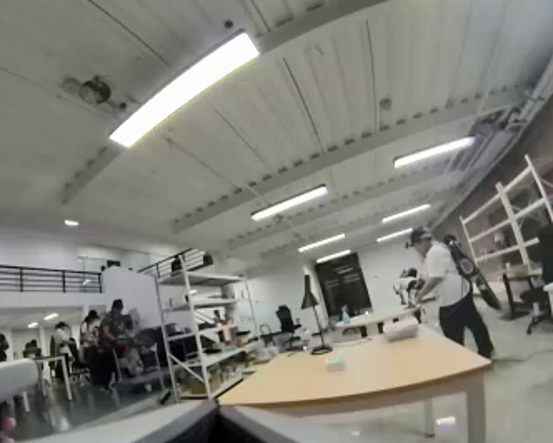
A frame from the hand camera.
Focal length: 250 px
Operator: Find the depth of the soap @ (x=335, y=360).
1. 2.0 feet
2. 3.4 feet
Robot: 2. 3.4 feet
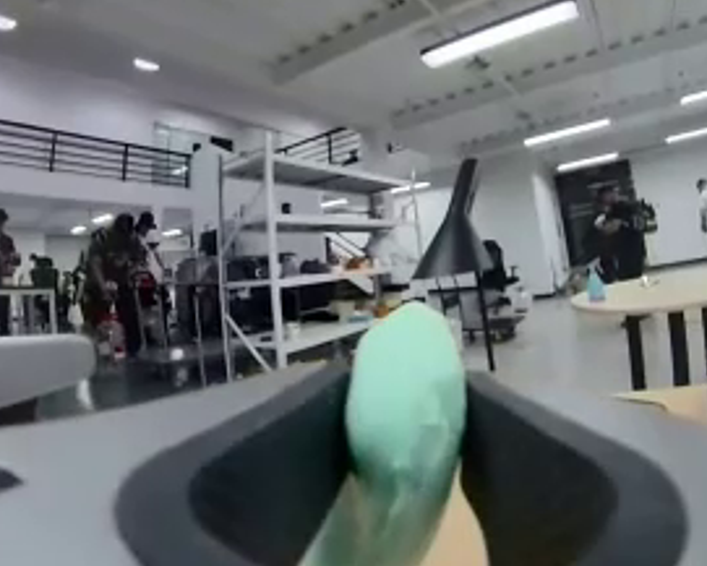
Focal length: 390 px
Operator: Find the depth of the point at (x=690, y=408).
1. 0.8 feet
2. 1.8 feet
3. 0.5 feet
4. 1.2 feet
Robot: 2. 1.8 feet
